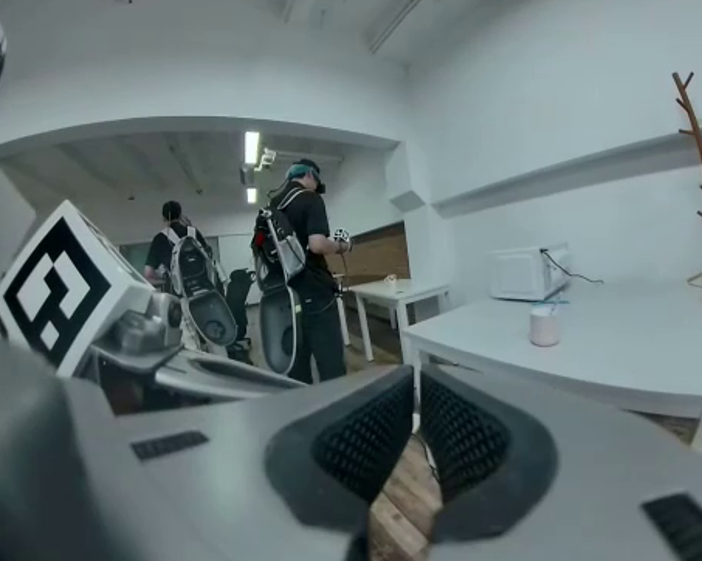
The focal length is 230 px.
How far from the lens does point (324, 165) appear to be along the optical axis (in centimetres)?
397.3

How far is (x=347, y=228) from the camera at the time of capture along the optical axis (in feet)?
12.599

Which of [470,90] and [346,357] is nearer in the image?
[470,90]

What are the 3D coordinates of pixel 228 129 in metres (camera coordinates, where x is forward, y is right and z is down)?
(1.600, -1.023, -1.129)

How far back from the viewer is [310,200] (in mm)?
1297

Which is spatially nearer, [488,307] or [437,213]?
[488,307]

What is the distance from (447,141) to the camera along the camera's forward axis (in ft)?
5.323

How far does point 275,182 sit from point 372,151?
3.135 metres

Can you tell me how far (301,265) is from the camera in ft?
3.954

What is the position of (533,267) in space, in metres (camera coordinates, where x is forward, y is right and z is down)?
(0.803, 0.773, -0.039)

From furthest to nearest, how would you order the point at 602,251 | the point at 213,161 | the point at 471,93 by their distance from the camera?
the point at 213,161
the point at 471,93
the point at 602,251

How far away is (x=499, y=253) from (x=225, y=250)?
6677mm

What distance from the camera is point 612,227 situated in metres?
0.743

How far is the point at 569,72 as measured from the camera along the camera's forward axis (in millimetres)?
627

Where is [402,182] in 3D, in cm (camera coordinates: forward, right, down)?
(199.0, 44.4, -90.5)

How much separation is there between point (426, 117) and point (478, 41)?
0.814m

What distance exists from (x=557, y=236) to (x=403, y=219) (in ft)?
4.874

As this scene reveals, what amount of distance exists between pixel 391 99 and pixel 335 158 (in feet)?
6.499

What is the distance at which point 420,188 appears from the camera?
1.912 meters

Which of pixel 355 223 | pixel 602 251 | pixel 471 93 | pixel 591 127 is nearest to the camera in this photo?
pixel 591 127

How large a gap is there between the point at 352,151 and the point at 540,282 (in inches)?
133.63

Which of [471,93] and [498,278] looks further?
[471,93]

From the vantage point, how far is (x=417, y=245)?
2164mm
